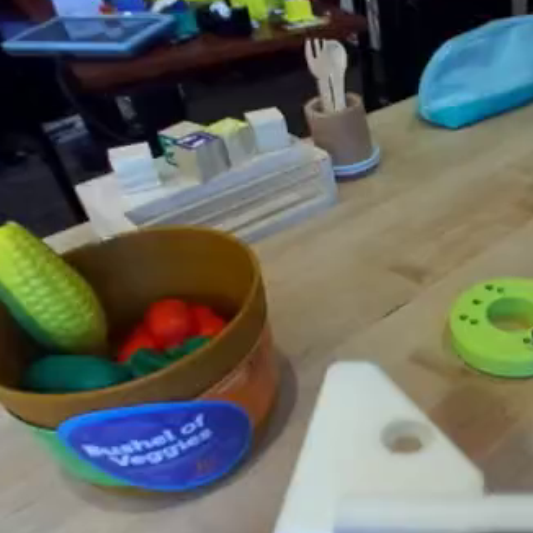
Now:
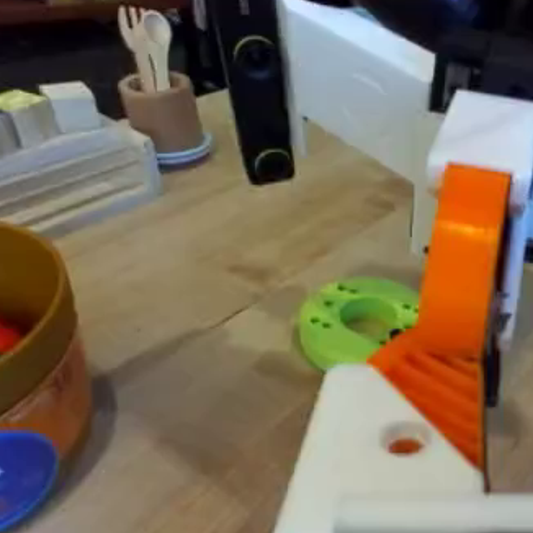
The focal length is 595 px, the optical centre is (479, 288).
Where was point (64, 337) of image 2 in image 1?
[257, 326]
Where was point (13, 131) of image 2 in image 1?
[225, 153]
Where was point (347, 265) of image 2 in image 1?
[495, 266]
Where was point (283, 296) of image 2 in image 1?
[437, 294]
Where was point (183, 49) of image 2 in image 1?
[360, 68]
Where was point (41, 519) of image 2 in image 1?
[239, 476]
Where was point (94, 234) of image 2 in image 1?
[283, 238]
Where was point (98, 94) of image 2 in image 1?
[289, 117]
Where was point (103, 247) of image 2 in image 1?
[290, 249]
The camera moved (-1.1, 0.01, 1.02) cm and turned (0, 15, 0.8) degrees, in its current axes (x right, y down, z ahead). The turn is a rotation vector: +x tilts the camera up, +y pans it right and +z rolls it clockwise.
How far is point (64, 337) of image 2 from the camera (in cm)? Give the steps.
Same point in image 1: (257, 326)
Lens distortion: small
With the camera's turn undone = (257, 326) rotated by (0, -15, -0.8) degrees = (56, 336)
Disparity in x = 56 − 64 = -8 px, too small to triangulate
Depth ≈ 26.2 cm
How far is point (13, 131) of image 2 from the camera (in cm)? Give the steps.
Same point in image 1: (225, 153)
Lens distortion: small
With the camera's turn undone = (225, 153) rotated by (0, -15, -0.8) degrees = (10, 135)
Disparity in y = 135 − 131 = 4 px, too small to triangulate
Depth ≈ 43.3 cm
